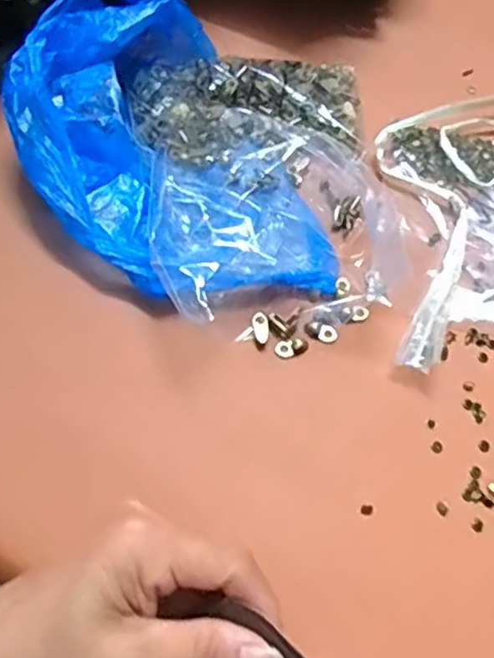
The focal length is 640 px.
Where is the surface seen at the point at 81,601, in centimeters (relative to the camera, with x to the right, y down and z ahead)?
(-5.9, 9.4, 24.8)

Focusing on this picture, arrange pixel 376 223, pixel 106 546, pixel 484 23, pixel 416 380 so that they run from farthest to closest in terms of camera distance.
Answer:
pixel 484 23
pixel 376 223
pixel 416 380
pixel 106 546

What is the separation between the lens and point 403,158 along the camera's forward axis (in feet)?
1.425

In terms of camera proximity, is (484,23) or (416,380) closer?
(416,380)

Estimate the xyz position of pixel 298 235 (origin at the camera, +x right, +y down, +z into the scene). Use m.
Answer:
(0.033, -0.061, 0.399)

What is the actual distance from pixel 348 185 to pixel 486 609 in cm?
24.3

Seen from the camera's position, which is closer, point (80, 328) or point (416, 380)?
point (416, 380)

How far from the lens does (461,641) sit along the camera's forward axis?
12.34 inches

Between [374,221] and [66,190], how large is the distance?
189mm

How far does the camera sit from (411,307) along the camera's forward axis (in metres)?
0.376

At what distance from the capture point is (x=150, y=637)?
250 millimetres

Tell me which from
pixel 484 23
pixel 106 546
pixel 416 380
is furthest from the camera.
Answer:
pixel 484 23

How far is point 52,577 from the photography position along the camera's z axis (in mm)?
256

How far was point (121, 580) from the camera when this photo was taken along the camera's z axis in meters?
0.250

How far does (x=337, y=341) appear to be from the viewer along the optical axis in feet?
1.207

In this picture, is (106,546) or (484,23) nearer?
(106,546)

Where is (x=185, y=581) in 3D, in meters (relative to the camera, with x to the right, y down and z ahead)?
(-0.023, 0.091, 0.258)

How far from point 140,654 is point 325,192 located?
0.277 m

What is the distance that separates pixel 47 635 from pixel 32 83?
0.948 ft

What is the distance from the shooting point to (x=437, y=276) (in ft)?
1.264

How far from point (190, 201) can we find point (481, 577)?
25.2cm

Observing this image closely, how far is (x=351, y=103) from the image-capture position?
44.8cm

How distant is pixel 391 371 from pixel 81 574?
0.190 m
